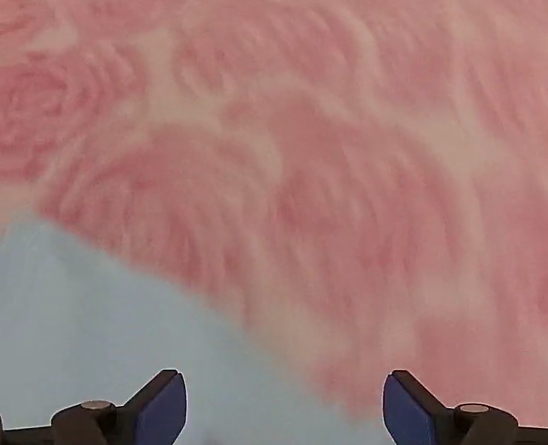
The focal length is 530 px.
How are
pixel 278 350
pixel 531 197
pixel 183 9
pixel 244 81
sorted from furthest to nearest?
pixel 183 9 > pixel 244 81 > pixel 531 197 > pixel 278 350

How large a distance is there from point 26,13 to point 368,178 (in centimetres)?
30.9

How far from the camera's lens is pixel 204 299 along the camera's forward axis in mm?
236

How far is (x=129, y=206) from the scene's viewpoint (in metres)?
0.27

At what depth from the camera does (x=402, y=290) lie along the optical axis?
236mm

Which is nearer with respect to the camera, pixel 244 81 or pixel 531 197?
pixel 531 197

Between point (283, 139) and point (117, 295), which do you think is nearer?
point (117, 295)

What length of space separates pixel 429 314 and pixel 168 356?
0.379 feet

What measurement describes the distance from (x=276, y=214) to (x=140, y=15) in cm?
20.4

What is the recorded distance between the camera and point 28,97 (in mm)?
319

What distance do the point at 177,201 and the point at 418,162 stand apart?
0.13 meters

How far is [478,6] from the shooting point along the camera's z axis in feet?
1.19

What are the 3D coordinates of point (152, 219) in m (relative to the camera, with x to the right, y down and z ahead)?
(-0.060, -0.002, 0.262)

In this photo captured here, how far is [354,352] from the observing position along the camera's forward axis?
0.722 ft

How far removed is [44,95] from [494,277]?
287 millimetres

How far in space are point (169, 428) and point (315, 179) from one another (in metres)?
0.18

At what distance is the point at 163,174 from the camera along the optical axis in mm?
278

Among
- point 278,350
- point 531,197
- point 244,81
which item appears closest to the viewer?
point 278,350

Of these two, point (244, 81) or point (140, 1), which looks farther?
point (140, 1)

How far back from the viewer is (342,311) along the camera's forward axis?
0.23 m

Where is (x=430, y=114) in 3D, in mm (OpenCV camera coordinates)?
(90, -64, 296)

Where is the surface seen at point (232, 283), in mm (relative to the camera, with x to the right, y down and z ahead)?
(-19, 28, 241)

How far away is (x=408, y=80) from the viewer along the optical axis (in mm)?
313
